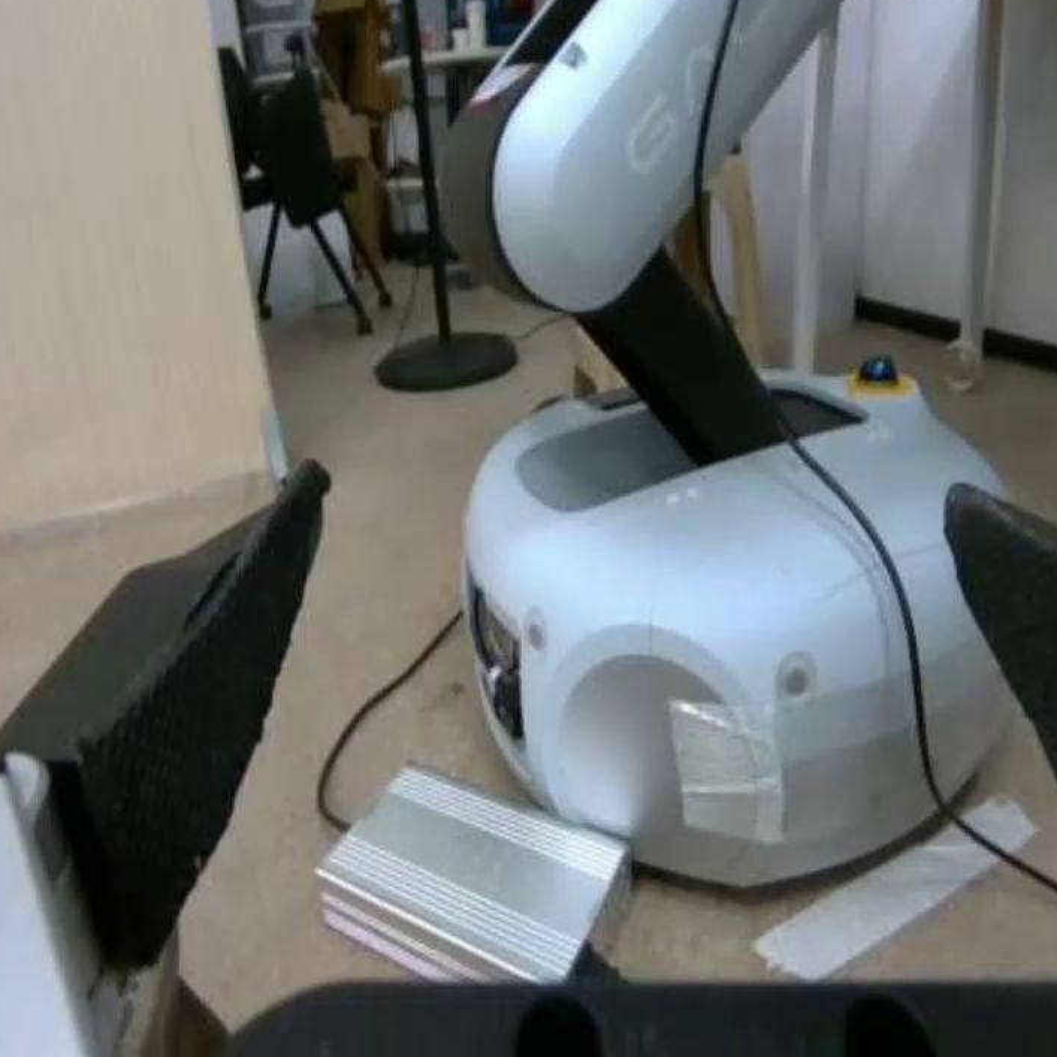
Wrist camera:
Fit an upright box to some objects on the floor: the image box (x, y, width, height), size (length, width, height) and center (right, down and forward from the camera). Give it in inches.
silver metal box: [317, 767, 312, 215]; [9.6, 4.6, 2.2]; [-1.7, 9.1, 24.5] in

